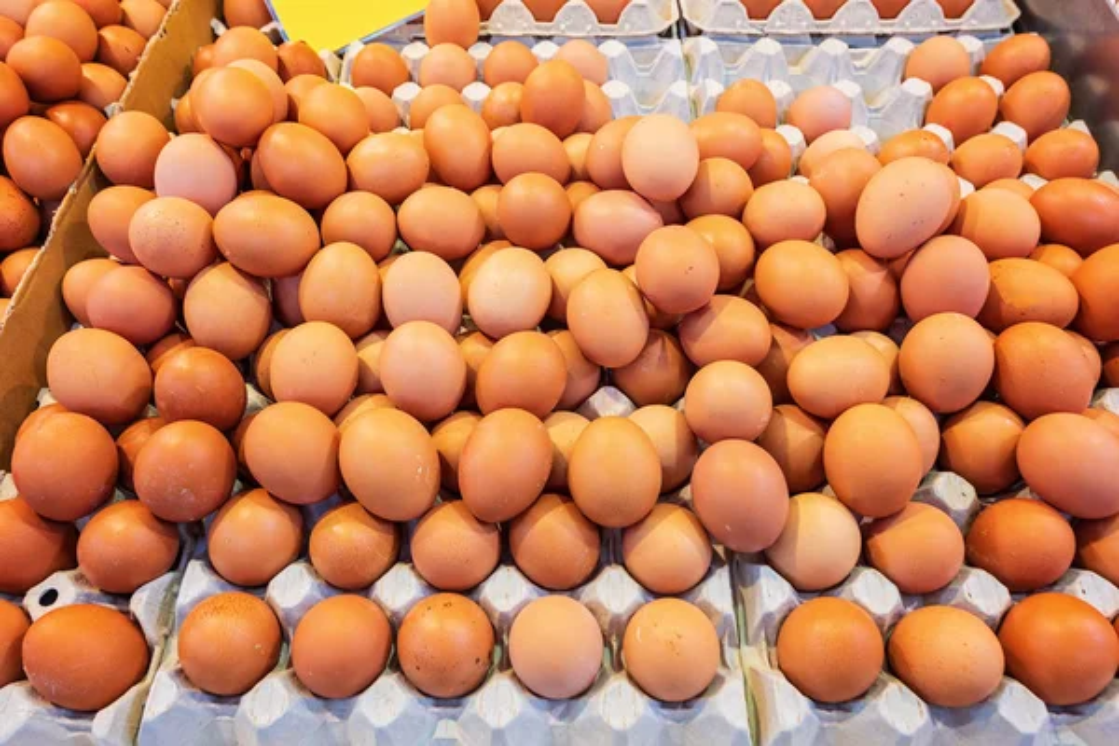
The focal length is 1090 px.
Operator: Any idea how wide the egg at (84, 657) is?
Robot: 51 millimetres
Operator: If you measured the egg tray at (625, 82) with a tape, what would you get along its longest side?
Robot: 251 millimetres
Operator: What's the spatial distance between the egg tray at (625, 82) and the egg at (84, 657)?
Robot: 526 millimetres
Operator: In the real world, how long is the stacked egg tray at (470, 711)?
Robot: 278 millimetres
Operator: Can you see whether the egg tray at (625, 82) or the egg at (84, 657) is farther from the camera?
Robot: The egg tray
